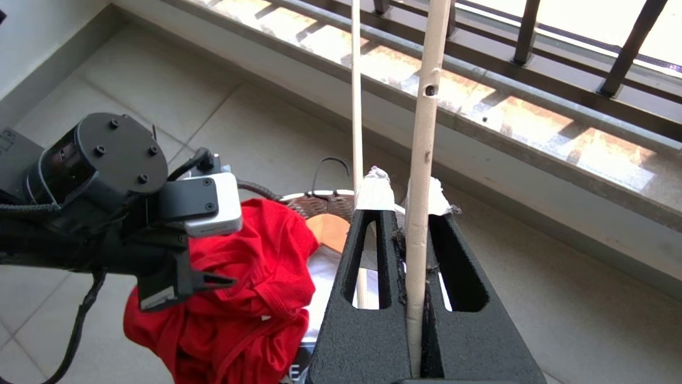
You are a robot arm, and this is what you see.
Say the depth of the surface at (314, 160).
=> 984 mm
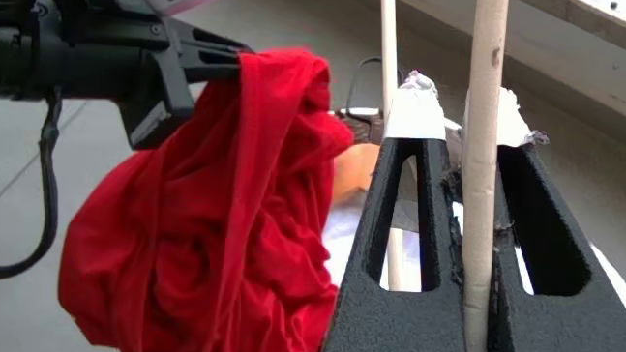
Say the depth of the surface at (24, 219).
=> 1082 mm
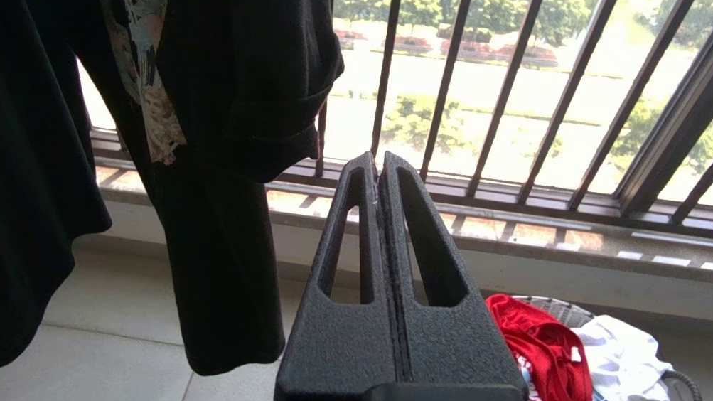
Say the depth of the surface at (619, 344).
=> 870 mm
